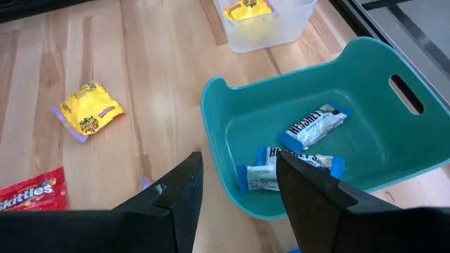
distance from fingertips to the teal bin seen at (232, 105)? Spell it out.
seventeen centimetres

